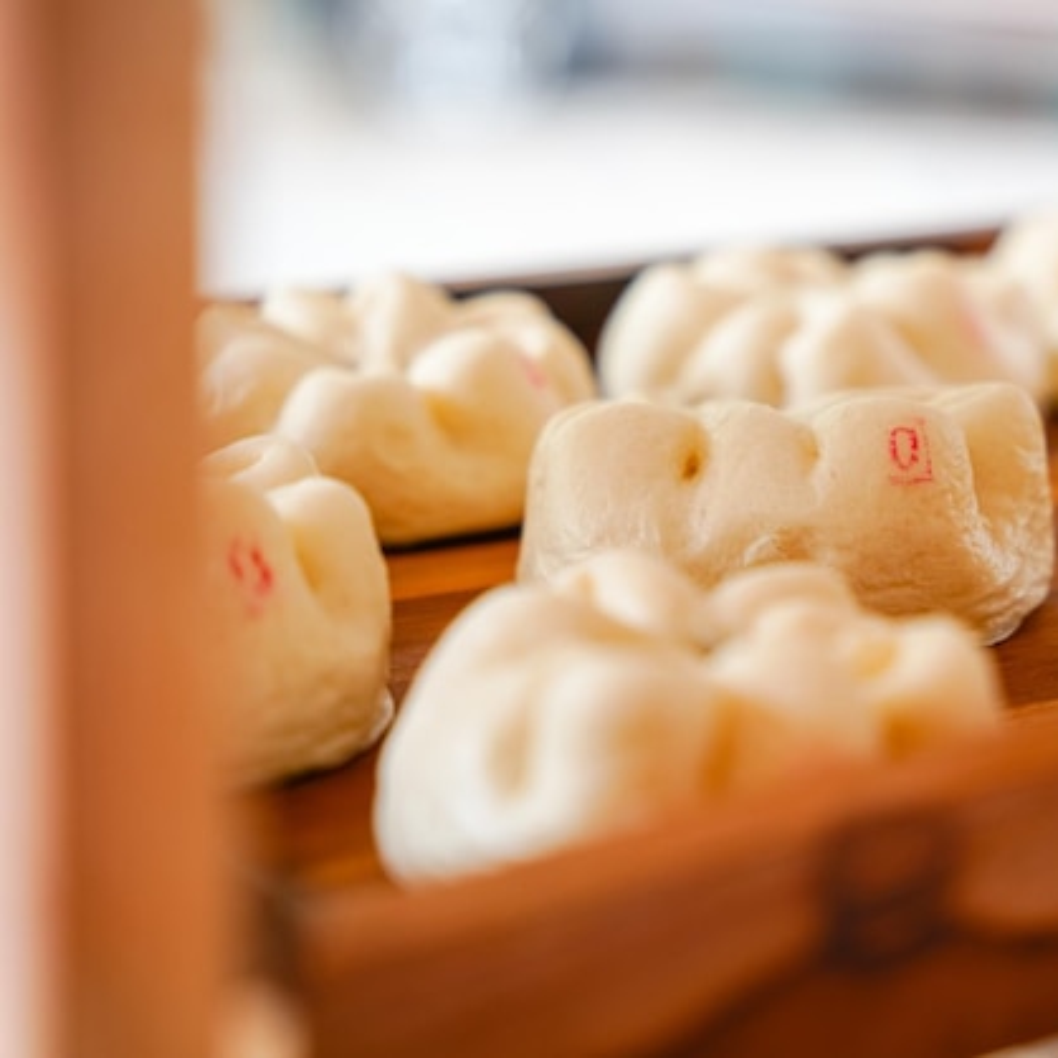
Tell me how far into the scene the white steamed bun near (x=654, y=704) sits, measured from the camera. 15.9 inches
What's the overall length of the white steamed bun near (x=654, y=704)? 3.5 inches
